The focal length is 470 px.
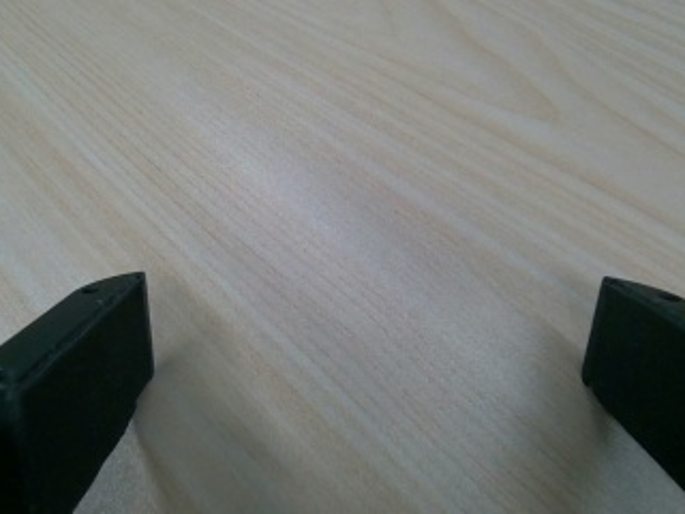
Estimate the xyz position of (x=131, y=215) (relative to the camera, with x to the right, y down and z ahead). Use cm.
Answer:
(-5.3, -1.1, 11.5)

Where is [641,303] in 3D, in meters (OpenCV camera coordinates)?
(0.046, 0.007, 0.074)

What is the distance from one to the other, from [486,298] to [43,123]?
0.129 meters

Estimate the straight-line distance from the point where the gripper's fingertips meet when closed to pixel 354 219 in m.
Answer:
0.016

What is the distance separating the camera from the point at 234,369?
0.324 feet

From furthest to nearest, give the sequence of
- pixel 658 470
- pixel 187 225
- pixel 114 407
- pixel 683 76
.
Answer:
pixel 683 76 → pixel 187 225 → pixel 658 470 → pixel 114 407

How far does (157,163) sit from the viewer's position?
12.2cm

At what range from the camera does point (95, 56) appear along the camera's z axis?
0.140 m

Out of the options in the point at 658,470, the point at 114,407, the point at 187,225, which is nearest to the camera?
the point at 114,407

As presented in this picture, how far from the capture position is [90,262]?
10.9 centimetres

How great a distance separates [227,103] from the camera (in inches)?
5.22

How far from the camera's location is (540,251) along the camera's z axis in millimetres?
115

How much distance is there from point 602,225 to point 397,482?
0.262 feet

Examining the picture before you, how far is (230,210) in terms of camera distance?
11.6 cm

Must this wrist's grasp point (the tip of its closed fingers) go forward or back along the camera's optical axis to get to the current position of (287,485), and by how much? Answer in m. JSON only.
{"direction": "back", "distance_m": 0.023}

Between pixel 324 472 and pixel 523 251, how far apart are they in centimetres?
6.8

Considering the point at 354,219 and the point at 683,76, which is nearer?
the point at 354,219

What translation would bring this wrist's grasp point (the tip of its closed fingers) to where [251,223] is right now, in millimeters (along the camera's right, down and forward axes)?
(-26, -15, 2)

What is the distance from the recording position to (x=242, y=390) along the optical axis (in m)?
0.097

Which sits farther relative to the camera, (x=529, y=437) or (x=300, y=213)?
(x=300, y=213)

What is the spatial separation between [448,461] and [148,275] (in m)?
0.077

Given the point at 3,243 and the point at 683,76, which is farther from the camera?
the point at 683,76

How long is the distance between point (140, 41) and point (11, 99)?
0.136 ft

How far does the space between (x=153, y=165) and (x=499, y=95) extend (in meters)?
0.100

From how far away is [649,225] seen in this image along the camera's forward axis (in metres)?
0.119

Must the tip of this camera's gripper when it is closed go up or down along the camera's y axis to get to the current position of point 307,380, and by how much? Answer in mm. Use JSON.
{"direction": "down", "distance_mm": 20}

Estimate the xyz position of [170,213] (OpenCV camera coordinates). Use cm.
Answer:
(-4.4, -1.1, 11.6)
